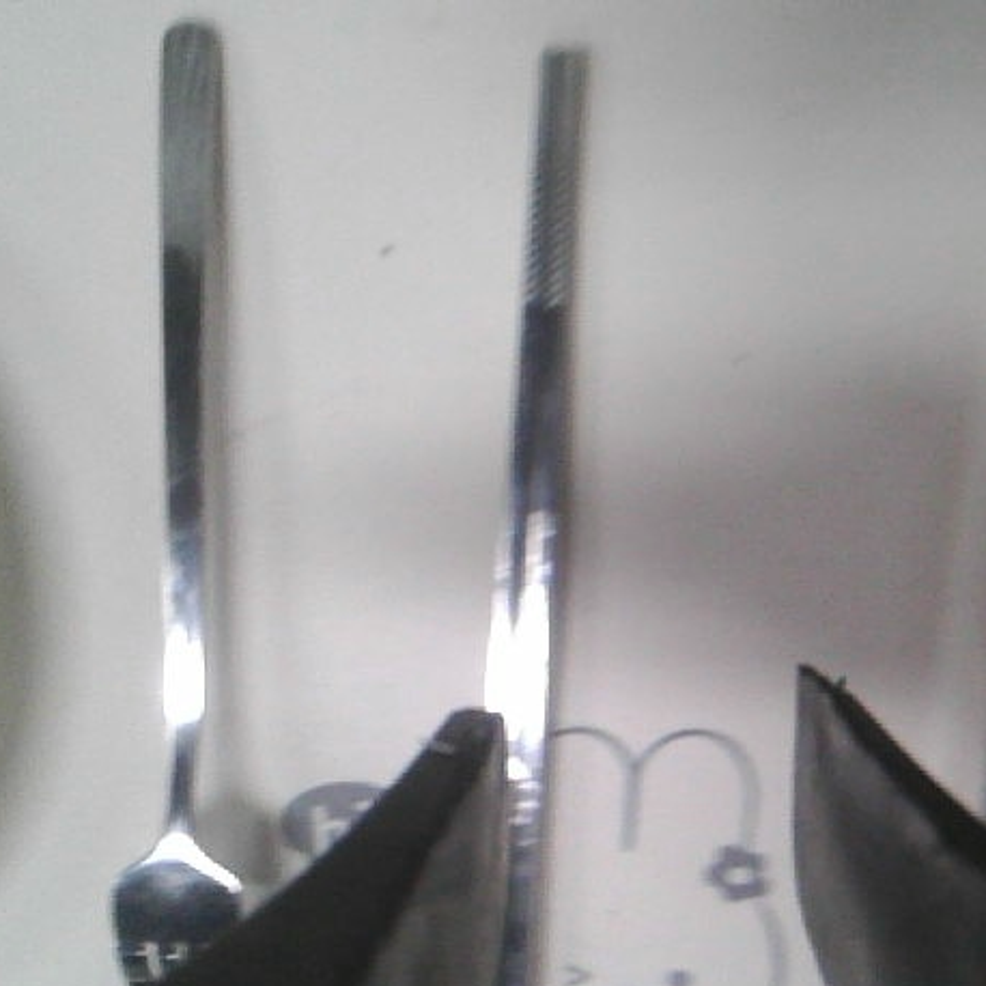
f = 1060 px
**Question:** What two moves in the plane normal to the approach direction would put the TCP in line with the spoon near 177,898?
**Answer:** Left 3 in, then down 2 in.

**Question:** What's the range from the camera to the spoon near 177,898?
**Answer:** 7 in.

